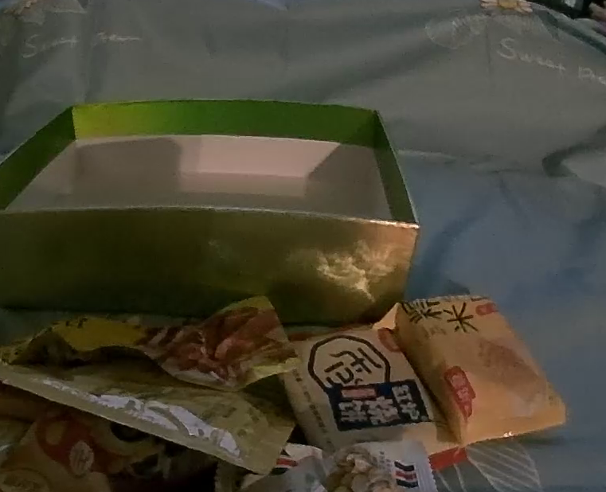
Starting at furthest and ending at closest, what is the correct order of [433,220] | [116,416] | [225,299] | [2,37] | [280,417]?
[2,37], [433,220], [225,299], [280,417], [116,416]

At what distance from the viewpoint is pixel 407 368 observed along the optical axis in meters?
0.238

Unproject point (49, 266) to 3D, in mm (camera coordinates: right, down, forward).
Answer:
(-143, 5, 256)

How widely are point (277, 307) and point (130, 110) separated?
0.248 m

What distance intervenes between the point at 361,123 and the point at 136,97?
284mm

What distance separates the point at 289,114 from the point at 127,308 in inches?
8.74

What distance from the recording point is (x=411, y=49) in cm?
54.5

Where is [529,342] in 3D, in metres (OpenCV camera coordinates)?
(0.142, 0.052, 0.280)

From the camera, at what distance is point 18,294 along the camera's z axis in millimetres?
268

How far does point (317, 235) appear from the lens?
0.245m

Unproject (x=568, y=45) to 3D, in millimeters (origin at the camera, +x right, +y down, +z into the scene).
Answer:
(343, -287, 546)

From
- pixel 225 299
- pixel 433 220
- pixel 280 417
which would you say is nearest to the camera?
pixel 280 417

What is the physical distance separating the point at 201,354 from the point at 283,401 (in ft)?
0.144

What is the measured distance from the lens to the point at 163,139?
41.9 cm

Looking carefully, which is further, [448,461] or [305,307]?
[305,307]

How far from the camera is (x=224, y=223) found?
0.792 feet

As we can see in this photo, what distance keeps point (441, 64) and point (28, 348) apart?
52.4cm

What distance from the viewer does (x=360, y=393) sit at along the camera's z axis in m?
0.222

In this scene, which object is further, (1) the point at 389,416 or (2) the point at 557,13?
(2) the point at 557,13

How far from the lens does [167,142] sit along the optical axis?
16.50 inches

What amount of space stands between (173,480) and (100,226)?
138 millimetres

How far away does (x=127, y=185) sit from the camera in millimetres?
412

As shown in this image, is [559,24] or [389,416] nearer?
[389,416]
